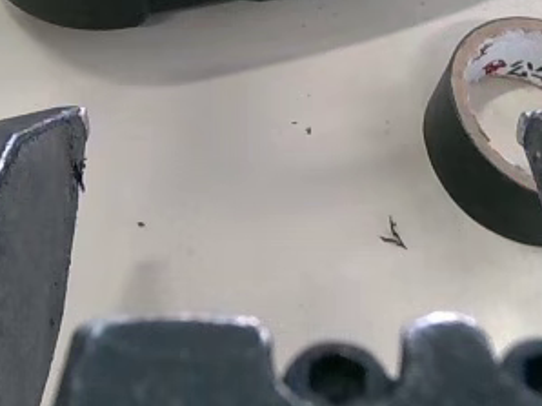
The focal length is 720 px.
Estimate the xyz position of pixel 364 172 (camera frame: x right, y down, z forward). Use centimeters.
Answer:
(2.0, -0.7, 15.3)

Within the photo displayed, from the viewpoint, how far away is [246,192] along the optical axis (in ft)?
0.478

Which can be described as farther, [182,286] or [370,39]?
[370,39]

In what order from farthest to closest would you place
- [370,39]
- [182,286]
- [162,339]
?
[370,39]
[182,286]
[162,339]

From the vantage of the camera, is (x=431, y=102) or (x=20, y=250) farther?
(x=431, y=102)

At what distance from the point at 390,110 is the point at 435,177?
0.019 m

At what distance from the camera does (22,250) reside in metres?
0.075

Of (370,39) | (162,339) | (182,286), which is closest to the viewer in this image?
(162,339)

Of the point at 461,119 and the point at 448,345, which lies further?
the point at 461,119

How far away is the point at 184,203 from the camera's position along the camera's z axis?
14.2cm

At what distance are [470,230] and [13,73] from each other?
102 mm

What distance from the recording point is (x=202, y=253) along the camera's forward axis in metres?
0.137

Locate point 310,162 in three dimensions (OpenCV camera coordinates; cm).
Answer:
(0.8, -0.9, 15.2)

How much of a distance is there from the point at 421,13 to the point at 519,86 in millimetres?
32

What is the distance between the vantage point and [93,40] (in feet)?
0.531

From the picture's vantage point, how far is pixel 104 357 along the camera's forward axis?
0.055m

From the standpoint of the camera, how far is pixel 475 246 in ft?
0.484

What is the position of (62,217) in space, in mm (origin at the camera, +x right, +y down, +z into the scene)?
(-27, 2, 93)

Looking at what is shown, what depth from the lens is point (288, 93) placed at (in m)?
0.161

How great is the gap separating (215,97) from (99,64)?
0.027 metres

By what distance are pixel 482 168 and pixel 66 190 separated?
81mm

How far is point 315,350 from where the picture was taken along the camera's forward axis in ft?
0.204

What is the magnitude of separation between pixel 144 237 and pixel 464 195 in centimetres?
6.5
